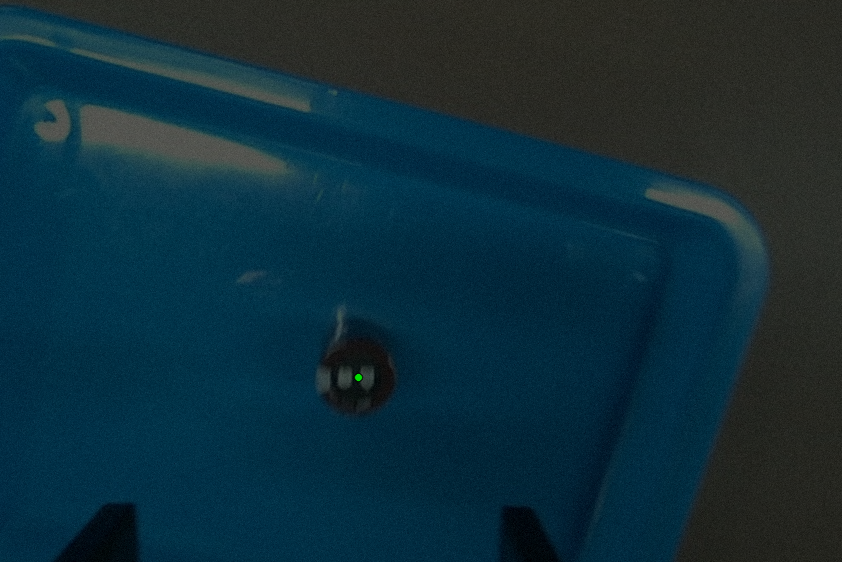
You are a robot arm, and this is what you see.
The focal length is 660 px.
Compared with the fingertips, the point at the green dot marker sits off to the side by 1.0 centimetres to the right.
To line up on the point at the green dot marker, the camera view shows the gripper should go up.
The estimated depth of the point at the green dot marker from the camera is 24.7 centimetres.
